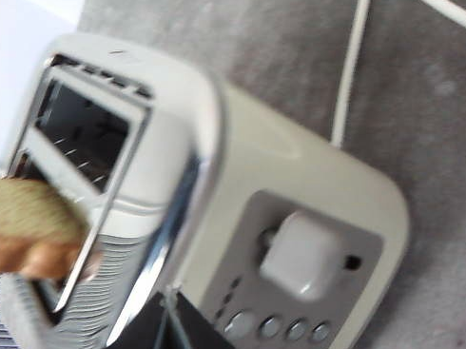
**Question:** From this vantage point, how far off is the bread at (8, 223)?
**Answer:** Around 22.1 cm.

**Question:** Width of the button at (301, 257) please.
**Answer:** Around 2.8 cm.

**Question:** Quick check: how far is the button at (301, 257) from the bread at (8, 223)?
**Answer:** Around 14.7 cm.

